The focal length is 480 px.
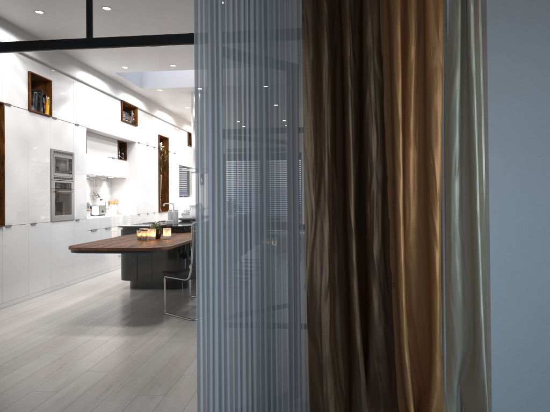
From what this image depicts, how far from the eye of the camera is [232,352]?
2268 mm

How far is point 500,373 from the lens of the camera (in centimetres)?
219

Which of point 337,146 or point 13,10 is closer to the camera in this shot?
point 337,146

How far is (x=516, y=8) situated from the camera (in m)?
2.19

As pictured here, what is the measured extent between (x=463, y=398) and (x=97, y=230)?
22.4 ft

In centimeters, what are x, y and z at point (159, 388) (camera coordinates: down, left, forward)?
(129, 77, 315)

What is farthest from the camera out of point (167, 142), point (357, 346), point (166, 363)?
point (167, 142)

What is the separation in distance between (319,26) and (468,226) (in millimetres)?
1118

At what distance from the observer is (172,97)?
32.3ft

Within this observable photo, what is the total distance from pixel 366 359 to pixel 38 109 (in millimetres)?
5718

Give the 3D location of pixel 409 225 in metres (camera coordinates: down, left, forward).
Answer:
(0.14, -0.60, 2.14)

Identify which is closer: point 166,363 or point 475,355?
point 475,355

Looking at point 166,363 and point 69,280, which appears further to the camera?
point 69,280

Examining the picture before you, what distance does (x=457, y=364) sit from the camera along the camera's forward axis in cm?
212

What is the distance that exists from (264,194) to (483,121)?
3.44 feet

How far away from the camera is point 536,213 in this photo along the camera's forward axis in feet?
7.15

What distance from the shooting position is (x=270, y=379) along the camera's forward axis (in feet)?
7.45

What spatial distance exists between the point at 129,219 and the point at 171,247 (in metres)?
4.75

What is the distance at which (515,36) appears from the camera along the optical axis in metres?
2.19

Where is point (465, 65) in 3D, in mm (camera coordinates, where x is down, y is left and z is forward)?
(-580, -863, 2158)

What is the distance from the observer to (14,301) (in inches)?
225

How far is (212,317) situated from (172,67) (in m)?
6.04

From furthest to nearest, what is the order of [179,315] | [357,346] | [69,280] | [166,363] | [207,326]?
[69,280] > [179,315] > [166,363] > [207,326] > [357,346]
